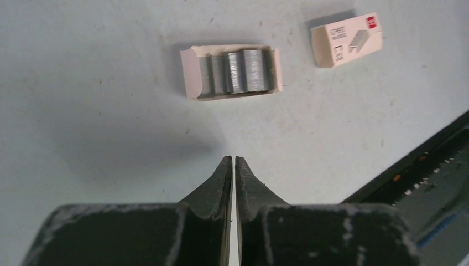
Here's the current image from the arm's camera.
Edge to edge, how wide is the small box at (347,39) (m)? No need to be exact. approximately 0.03 m
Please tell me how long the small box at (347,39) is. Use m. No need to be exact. approximately 0.06 m
